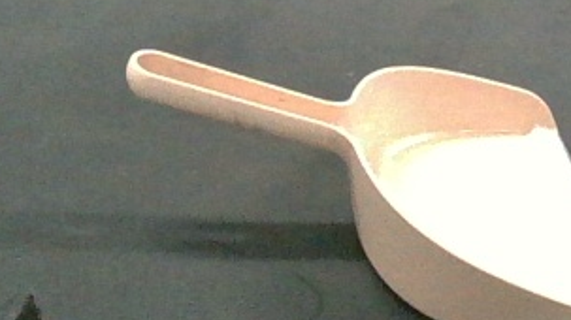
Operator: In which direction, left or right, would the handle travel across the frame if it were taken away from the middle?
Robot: Left.
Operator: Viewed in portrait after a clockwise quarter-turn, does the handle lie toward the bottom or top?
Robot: Top.
